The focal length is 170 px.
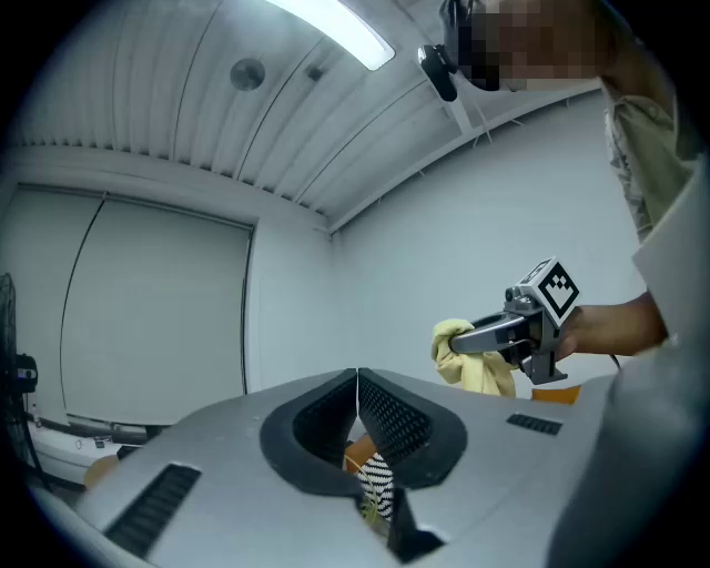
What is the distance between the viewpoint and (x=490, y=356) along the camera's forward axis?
19.1cm

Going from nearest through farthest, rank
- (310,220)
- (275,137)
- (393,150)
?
(275,137)
(393,150)
(310,220)

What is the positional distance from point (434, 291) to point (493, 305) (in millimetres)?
476

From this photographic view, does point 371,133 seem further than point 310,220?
No

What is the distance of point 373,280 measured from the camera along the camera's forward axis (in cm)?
179.1

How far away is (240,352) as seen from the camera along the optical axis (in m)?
1.30

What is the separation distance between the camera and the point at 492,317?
0.23m

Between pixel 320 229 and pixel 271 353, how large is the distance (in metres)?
1.63

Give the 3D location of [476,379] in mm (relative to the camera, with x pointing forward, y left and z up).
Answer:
(177, -163, -130)

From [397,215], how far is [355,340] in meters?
1.45

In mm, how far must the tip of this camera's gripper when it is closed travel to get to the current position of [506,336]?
194

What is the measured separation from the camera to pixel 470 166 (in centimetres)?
118.9

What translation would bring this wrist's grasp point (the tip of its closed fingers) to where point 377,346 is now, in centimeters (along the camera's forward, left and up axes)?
(151.2, -21.8, -58.7)

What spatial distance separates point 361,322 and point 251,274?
48.26 inches

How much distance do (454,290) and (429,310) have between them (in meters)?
0.26

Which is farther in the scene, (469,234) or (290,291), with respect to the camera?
(290,291)

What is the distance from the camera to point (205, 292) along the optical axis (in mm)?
1239

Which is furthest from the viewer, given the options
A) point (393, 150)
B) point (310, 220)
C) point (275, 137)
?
point (310, 220)

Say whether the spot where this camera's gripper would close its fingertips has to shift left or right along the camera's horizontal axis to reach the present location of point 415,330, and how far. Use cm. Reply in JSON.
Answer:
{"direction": "right", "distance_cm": 51.9}

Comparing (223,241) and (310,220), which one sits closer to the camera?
(223,241)

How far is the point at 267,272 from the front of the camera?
1.55 m

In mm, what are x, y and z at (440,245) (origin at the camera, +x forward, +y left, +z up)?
(1343, -744, 330)

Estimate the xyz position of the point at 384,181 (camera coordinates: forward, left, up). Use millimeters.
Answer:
(1639, -315, 1113)

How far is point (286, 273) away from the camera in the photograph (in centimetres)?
169.9

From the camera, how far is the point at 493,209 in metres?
1.06

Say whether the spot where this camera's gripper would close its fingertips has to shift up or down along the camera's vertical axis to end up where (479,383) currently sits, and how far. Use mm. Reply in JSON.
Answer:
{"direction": "down", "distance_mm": 80}

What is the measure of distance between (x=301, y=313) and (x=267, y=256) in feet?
2.24
